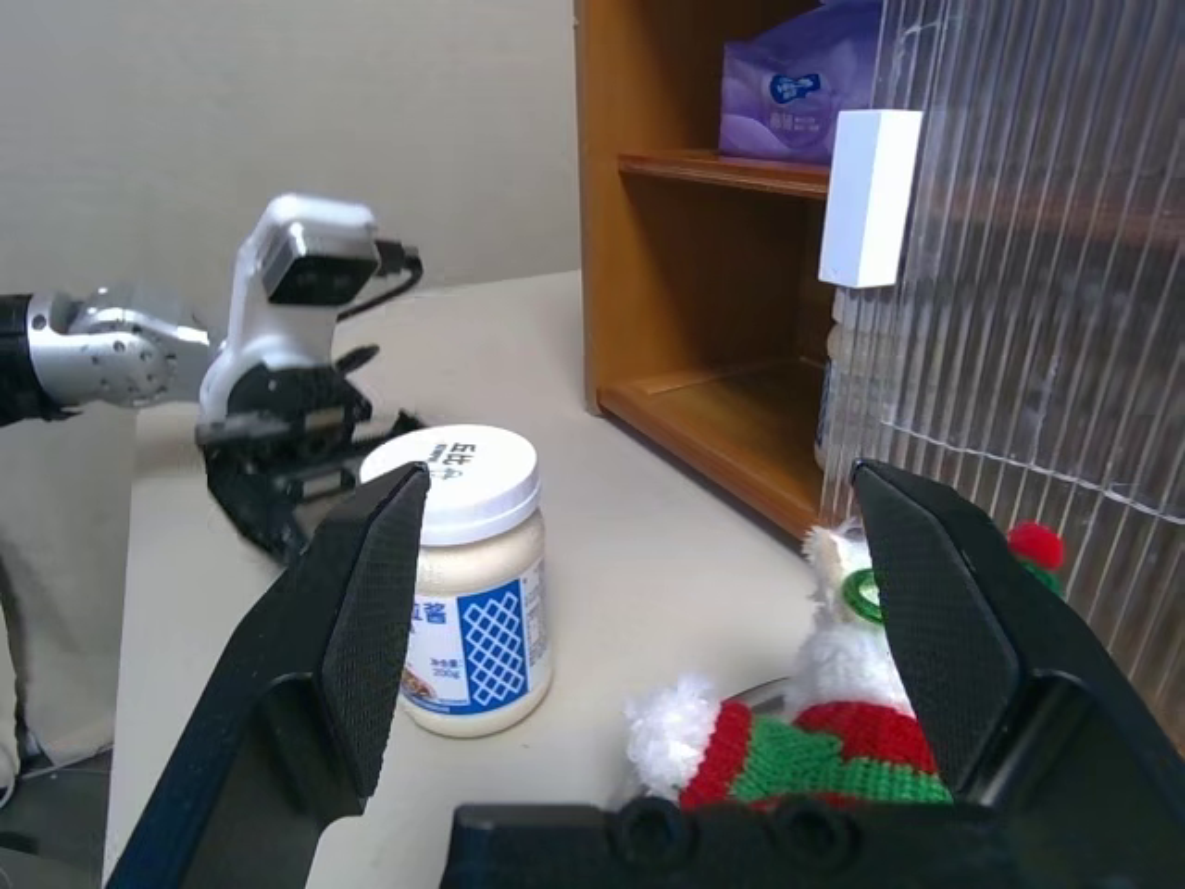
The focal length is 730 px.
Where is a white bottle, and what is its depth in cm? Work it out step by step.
Location: (478, 647)
Opposite edges: (440, 426), (496, 730)
Size in pixels = √((496 - 440)² + (730 - 426)²) = 309 px
True size ≈ 10.7 cm
Distance from the camera = focal length · true size / size in pixels = 730 · 10.7 / 309 = 25.3 cm
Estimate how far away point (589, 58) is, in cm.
38.7
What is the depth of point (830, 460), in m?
0.309
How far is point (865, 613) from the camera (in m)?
0.172
